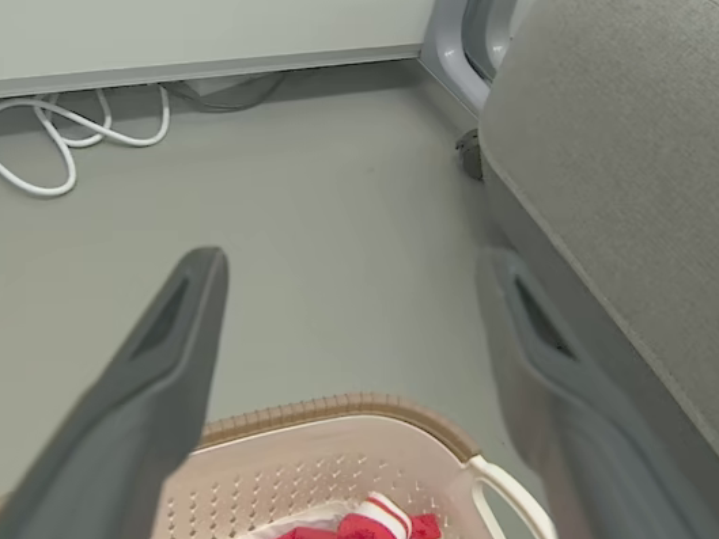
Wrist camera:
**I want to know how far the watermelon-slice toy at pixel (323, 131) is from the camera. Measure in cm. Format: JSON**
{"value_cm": null}

**Point to a cream basket. Format: JSON**
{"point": [294, 447]}

**How far is the spot at (235, 517) from where the picture was taken in cm? Format: JSON**
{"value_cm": 40.2}

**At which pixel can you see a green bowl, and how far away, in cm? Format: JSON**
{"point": null, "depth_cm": null}

**What's the distance to the spot at (75, 178) from the camera position in cm? Format: JSON**
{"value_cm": 66.8}

